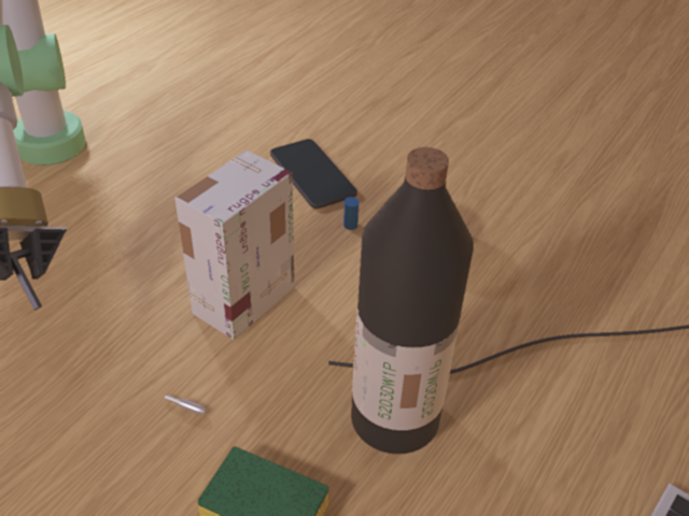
1. Say which is more distant from the camera: the cylinder seen at (x=351, y=213) or the box seen at (x=238, y=242).
The cylinder.
2. Tell me the distance from the viewpoint to the plug seen at (x=187, y=405).
About 75.9 centimetres.
3. What depth does the camera see the point at (x=440, y=410) at?
About 72.6 centimetres.
